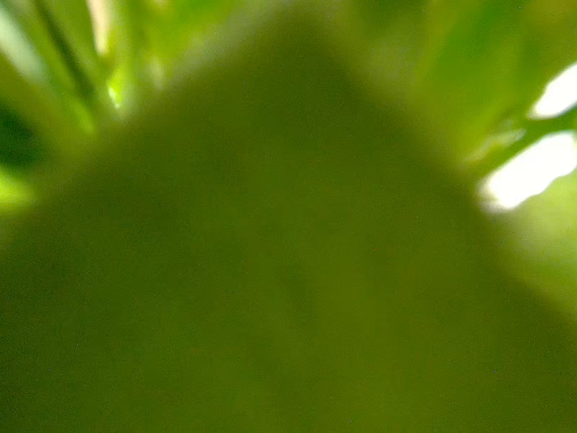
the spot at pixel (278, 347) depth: 3.9 centimeters
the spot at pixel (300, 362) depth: 3.8 centimeters
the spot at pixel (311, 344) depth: 4.0 centimeters
